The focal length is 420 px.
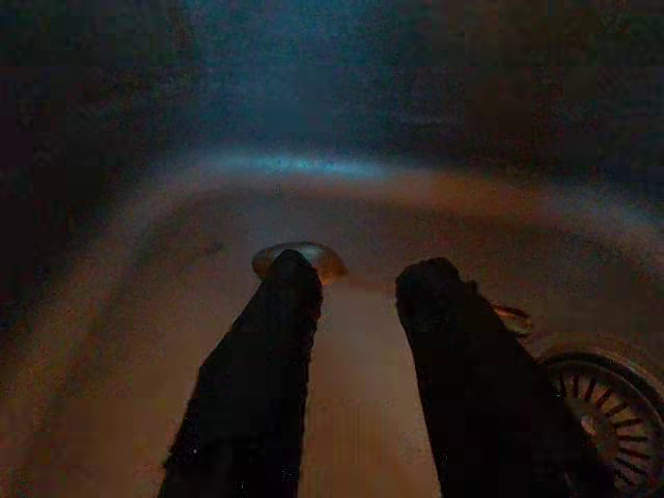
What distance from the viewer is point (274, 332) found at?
69 mm

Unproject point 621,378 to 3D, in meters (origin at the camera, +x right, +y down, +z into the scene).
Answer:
(0.179, 0.083, 0.251)

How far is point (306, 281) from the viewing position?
90 millimetres

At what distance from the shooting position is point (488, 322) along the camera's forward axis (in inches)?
2.85

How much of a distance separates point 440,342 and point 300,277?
0.03 meters

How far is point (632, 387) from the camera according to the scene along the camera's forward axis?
0.25 meters

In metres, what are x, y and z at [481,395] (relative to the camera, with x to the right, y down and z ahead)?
(0.023, 0.023, 0.062)

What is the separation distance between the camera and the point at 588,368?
10.04 inches

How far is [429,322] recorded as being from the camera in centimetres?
8.2

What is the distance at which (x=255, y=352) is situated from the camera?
2.54 inches

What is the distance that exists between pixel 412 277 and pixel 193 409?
5.5 cm

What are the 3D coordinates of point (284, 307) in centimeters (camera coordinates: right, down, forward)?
(-0.8, 1.2, 7.6)

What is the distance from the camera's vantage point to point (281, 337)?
0.07m

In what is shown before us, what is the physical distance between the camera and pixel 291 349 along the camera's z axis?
0.07 metres

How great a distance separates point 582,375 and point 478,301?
0.752 feet
